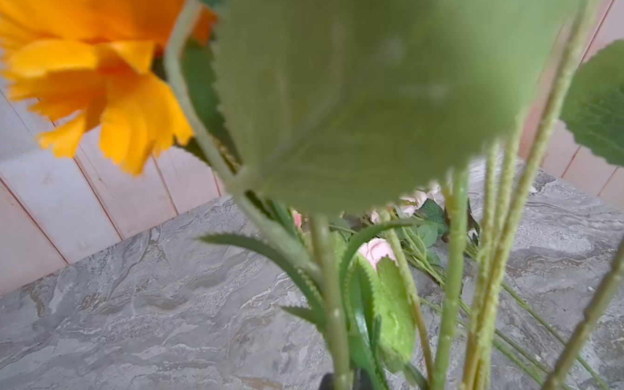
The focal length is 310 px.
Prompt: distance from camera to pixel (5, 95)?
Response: ~33.5 cm

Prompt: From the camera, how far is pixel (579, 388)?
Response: ~29.0 cm

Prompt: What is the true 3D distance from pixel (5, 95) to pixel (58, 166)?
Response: ~7.9 cm

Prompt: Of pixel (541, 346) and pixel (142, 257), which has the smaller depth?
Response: pixel (541, 346)

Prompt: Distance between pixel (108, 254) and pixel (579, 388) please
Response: ~58.3 cm

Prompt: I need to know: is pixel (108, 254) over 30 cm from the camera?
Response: yes

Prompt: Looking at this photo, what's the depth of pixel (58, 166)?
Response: ~38.7 cm

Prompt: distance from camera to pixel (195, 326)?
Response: ~37.0 cm

